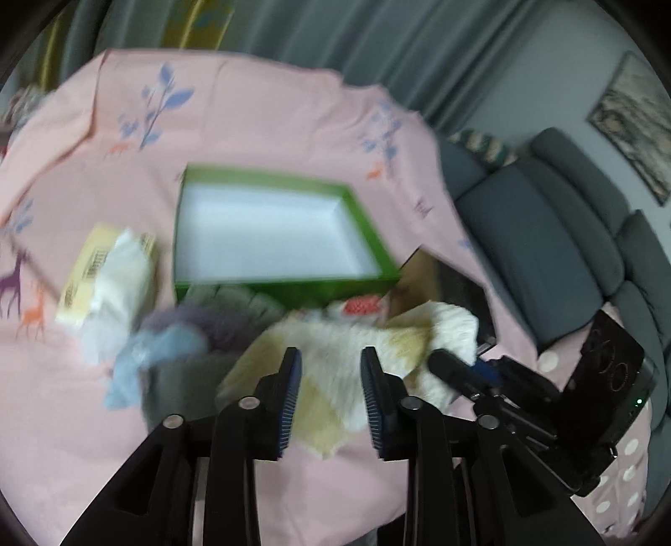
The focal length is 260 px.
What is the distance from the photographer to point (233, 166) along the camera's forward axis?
42.9 cm

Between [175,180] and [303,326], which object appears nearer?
[303,326]

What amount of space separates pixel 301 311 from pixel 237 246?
12.5 centimetres

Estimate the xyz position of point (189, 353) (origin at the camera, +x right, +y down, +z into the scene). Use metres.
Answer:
(-0.095, 0.044, 0.148)

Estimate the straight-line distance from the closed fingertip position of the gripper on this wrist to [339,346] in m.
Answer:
0.031

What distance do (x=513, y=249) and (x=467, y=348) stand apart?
2.543 feet

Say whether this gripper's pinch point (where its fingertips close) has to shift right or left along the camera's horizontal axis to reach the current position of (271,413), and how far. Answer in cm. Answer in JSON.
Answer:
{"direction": "left", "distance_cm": 2.0}

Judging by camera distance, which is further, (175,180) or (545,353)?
(545,353)

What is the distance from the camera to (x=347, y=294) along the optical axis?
306mm

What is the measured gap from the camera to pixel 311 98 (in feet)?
1.604

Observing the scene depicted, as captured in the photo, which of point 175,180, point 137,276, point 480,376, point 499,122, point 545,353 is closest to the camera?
point 480,376

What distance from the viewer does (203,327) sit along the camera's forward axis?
7.27 inches

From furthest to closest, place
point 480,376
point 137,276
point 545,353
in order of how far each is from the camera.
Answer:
point 545,353
point 137,276
point 480,376

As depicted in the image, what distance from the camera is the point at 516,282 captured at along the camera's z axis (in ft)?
2.298

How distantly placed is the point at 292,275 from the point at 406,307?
0.156 meters

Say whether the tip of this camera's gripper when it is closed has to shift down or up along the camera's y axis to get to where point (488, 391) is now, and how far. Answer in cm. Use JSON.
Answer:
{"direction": "down", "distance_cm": 3.2}

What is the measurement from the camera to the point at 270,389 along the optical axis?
0.294ft

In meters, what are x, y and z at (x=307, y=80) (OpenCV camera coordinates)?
(-0.062, -0.495, 0.473)

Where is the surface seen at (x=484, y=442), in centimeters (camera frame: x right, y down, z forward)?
(4.5, 4.6, 5.7)

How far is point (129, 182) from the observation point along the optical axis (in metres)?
0.293

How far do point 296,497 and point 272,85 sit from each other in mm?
697

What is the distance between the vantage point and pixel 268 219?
385mm

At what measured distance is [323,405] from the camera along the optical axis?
0.465 ft

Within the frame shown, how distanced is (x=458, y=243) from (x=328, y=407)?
67.3 cm

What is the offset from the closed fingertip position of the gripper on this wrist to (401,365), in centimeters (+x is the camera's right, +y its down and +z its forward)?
(4.6, 1.7, 3.2)

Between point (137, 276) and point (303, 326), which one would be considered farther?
point (137, 276)

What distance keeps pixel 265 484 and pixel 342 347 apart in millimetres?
155
